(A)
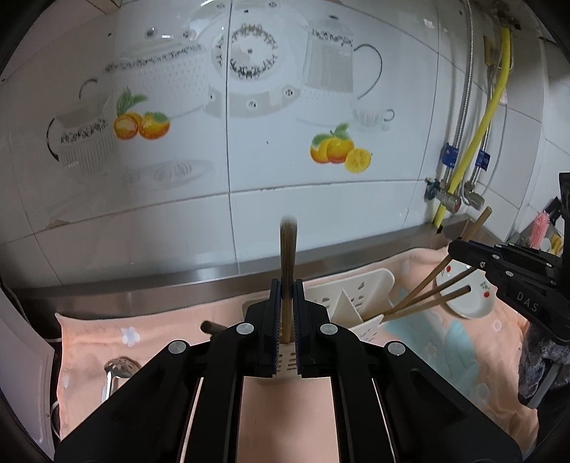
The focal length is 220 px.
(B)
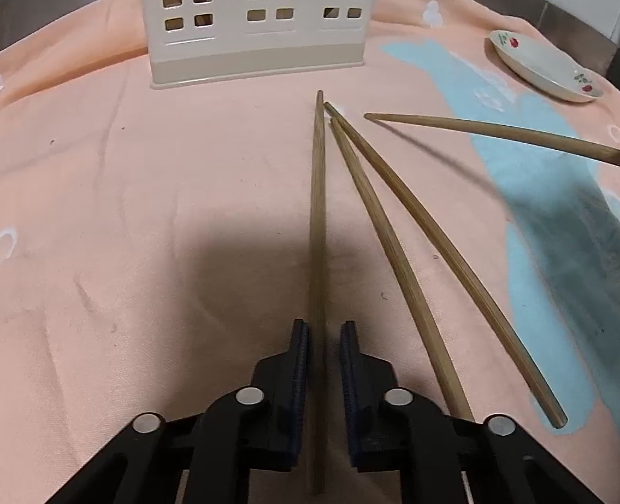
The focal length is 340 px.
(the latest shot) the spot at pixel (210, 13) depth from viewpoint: 0.189 m
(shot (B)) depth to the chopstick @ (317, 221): 0.159 m
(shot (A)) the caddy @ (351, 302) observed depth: 0.263 m
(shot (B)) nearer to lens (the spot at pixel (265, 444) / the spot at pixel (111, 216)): the spot at pixel (265, 444)
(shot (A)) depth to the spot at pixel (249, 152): 0.231 m
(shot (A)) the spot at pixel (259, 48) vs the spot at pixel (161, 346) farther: the spot at pixel (161, 346)
